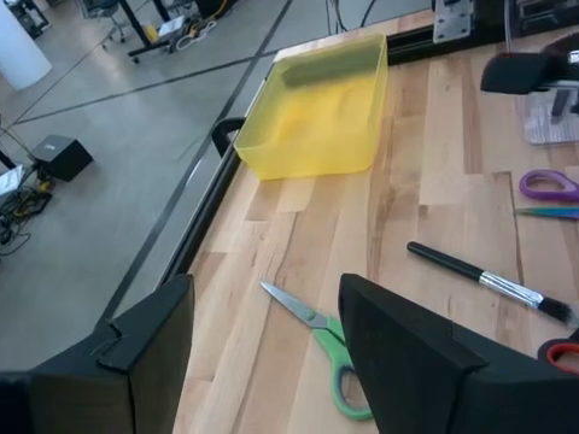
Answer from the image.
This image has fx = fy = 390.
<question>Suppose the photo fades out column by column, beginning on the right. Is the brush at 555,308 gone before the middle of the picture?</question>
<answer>Yes.</answer>
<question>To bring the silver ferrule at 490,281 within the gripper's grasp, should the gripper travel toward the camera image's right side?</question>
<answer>Yes.</answer>
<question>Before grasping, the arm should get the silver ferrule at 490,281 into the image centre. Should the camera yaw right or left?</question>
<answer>Right.</answer>
